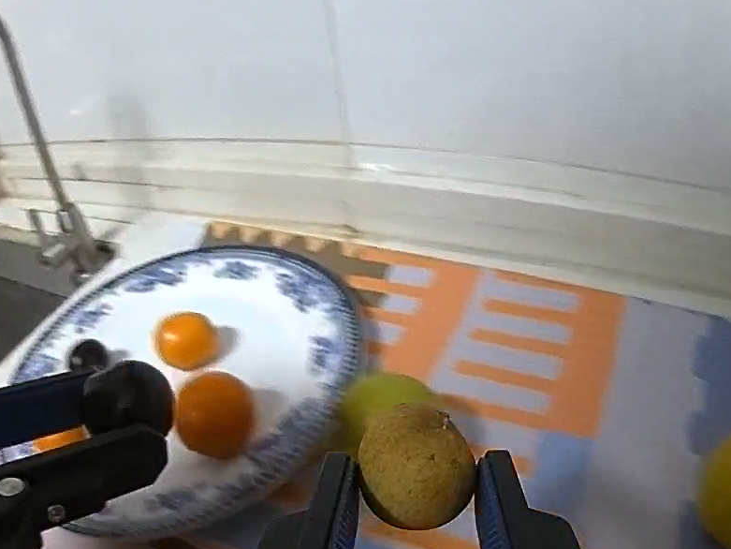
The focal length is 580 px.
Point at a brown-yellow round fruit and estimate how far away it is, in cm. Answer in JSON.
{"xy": [415, 456], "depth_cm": 11.1}
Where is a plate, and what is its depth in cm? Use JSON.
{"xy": [285, 317], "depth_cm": 32.4}
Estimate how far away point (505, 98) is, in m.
0.32
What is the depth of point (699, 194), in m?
0.30
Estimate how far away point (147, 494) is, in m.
0.23
